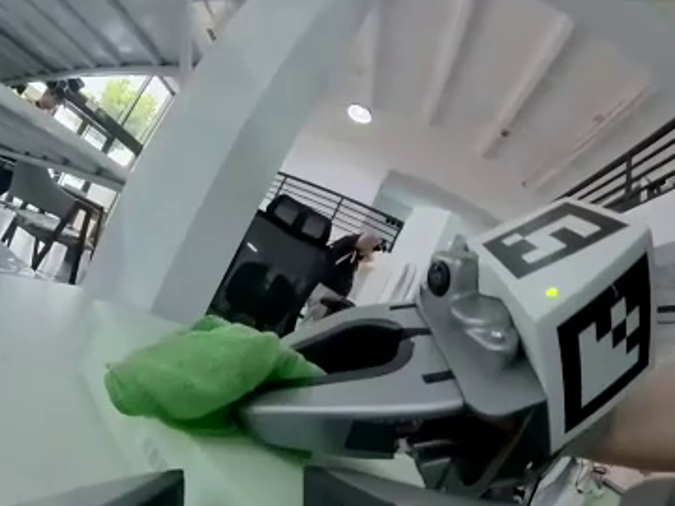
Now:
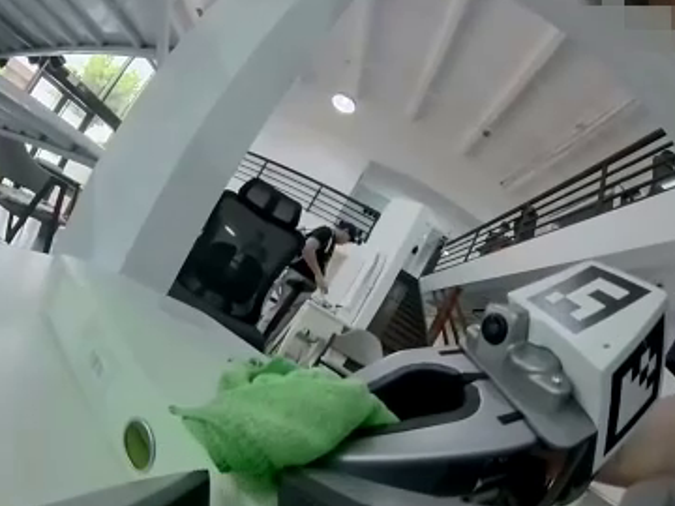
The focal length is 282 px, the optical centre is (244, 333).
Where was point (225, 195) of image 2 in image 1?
[257, 215]
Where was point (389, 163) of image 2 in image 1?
[409, 171]
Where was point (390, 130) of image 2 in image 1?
[408, 137]
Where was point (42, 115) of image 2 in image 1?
[64, 138]
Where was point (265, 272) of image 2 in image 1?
[296, 291]
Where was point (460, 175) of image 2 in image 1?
[482, 178]
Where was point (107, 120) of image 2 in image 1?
[128, 145]
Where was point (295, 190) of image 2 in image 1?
[319, 204]
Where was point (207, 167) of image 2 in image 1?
[241, 186]
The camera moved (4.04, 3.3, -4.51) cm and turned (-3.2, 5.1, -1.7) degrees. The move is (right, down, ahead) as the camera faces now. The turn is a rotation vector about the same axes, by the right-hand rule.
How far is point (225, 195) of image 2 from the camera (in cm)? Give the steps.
Match in image 1: (257, 215)
Lens distortion: too large to triangulate
Estimated depth ≈ 137.3 cm
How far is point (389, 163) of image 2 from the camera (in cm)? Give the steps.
Match in image 1: (409, 171)
Lens distortion: too large to triangulate
Estimated depth ≈ 525.1 cm
